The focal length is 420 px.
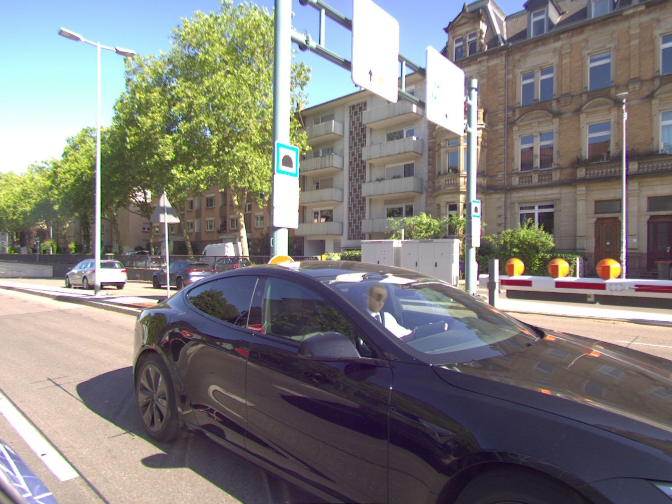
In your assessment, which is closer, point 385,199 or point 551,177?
point 551,177

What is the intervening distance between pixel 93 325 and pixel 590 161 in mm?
24573

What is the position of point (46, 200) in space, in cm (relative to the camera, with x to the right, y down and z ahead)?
(-4091, -701, 5983)

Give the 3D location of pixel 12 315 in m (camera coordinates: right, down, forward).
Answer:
(-8.05, 1.54, 10.56)

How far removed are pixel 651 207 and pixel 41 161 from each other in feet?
254

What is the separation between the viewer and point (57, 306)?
487 inches

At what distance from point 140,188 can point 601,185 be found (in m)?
40.3

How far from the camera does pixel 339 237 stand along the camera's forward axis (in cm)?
3612

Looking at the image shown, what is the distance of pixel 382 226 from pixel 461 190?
685 cm

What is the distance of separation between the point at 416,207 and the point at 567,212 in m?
10.1

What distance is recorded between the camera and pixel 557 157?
2435cm

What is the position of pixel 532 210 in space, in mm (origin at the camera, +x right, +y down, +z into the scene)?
(12058, -2505, 25557)

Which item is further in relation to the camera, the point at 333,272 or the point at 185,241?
the point at 185,241

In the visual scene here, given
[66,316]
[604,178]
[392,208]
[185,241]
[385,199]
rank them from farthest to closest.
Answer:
[185,241] → [392,208] → [385,199] → [604,178] → [66,316]

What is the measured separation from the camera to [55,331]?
8.18 m

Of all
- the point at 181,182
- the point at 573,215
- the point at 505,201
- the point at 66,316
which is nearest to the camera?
the point at 66,316

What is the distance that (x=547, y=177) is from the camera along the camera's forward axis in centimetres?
2479

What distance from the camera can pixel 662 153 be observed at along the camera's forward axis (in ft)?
68.2

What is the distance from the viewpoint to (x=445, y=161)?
89.1 feet

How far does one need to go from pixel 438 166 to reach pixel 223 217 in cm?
2949

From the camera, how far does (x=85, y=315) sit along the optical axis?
34.0ft

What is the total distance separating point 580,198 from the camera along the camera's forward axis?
23.2 metres

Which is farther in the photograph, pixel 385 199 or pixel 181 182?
pixel 385 199
